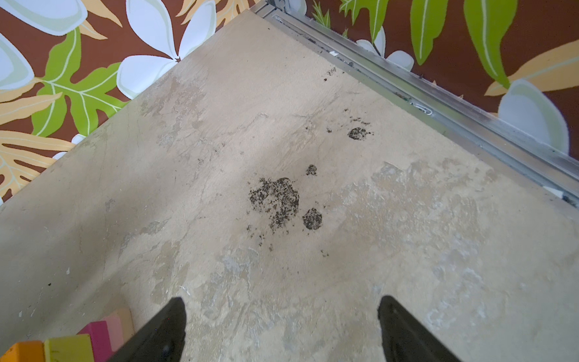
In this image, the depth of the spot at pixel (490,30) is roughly 205 mm.
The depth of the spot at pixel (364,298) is 170 mm.
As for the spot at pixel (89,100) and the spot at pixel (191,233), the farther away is the spot at pixel (89,100).
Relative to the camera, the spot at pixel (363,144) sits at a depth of 225 mm.
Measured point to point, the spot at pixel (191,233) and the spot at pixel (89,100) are 348 mm apart.
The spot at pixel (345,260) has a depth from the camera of 185 mm.
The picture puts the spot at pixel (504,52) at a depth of 207 mm.
